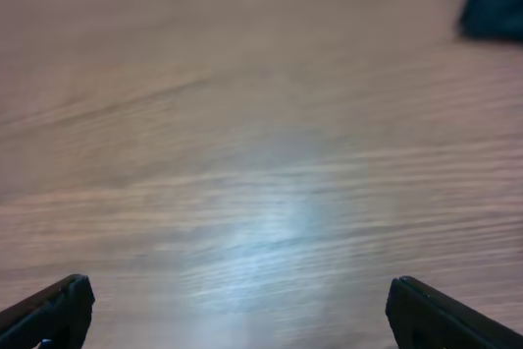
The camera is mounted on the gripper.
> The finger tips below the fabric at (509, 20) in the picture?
Yes
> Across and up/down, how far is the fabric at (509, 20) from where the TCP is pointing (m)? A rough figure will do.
Right: 0.26 m, up: 0.08 m
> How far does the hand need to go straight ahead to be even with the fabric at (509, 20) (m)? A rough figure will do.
0.27 m
